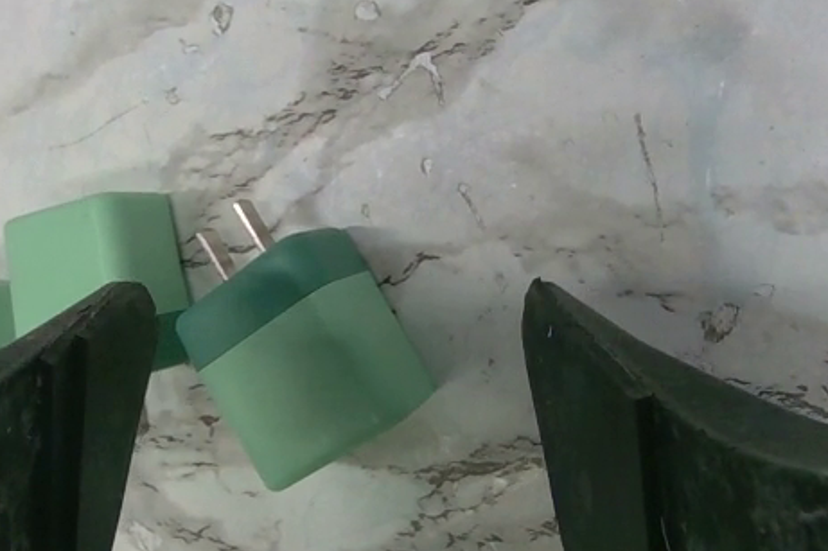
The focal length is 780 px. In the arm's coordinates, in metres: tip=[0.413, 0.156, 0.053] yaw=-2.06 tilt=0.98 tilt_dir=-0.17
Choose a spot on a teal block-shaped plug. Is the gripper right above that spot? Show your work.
Teal block-shaped plug: pixel (90, 243)
Where the gripper would land: (383, 292)
Error right in the image ≈ -0.072 m
Error up in the image ≈ 0.010 m
Image right, in the arm's axes = (cos(yaw), sin(yaw)) = (cos(-2.06), sin(-2.06)) = (-0.470, -0.883)
Image up, in the arm's axes = (-sin(yaw), cos(yaw)) = (0.883, -0.470)
Move = error right * image right + error up * image up = -0.072 * (-0.470, -0.883) + 0.010 * (0.883, -0.470) = (0.043, 0.059) m
Goal = tip + move = (0.413, 0.156) + (0.043, 0.059) = (0.456, 0.215) m
Distance to move = sqrt(0.043^2 + 0.059^2) = 0.073 m
Lined up (within 0.02 m)? 0.073 >= 0.02, so no
